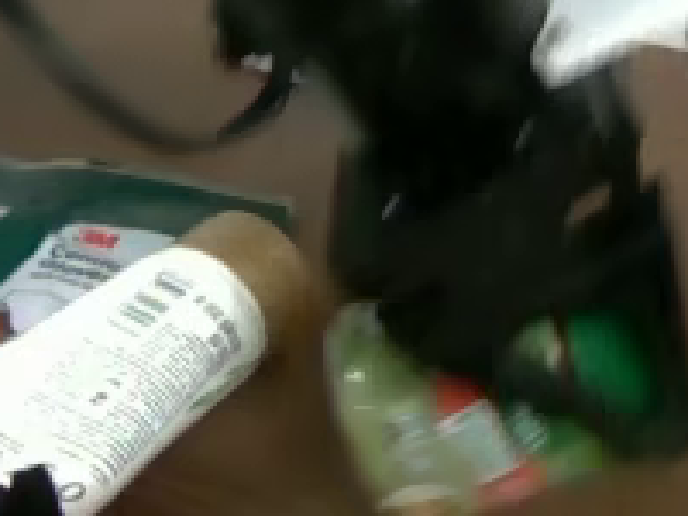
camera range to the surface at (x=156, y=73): 58 centimetres
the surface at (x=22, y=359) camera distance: 33 centimetres
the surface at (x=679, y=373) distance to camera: 27 centimetres
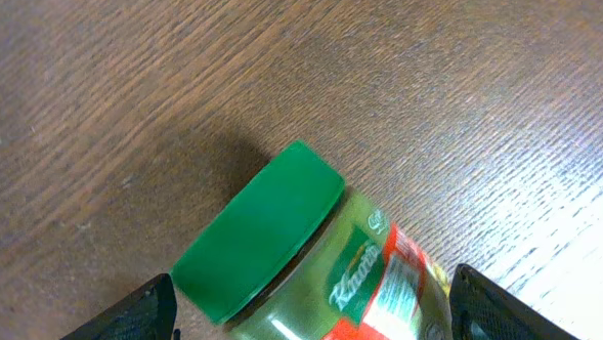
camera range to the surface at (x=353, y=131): 16 centimetres
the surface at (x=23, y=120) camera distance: 15 centimetres
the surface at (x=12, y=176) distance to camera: 15 centimetres
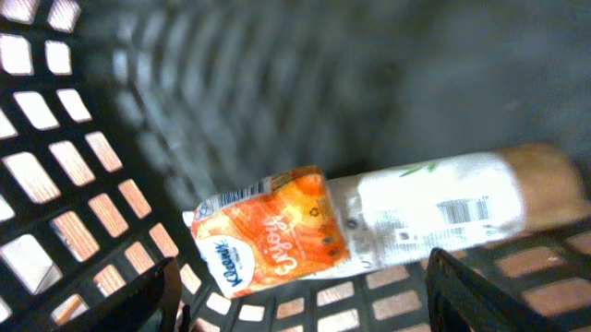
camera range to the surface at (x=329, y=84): 19 centimetres
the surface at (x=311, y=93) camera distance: 19 centimetres
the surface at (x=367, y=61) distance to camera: 18 centimetres
